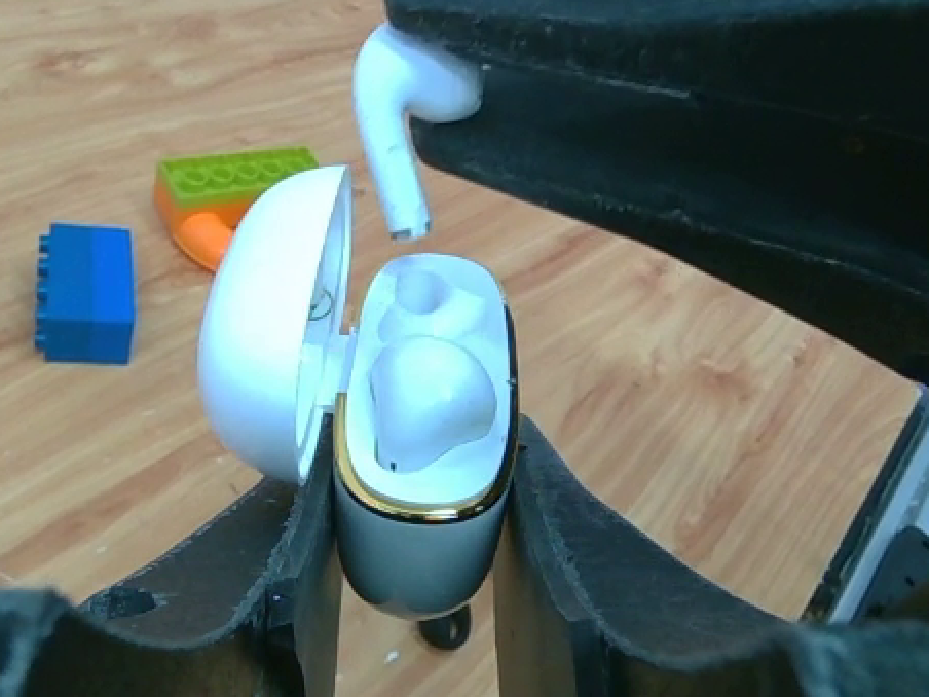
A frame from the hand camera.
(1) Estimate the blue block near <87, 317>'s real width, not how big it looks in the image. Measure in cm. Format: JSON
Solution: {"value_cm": 4.2}
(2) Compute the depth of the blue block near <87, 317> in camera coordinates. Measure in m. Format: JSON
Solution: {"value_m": 0.407}
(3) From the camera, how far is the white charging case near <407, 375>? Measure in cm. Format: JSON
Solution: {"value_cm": 10.5}
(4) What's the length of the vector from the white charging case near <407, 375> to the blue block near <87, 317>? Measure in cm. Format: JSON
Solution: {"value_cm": 33.9}
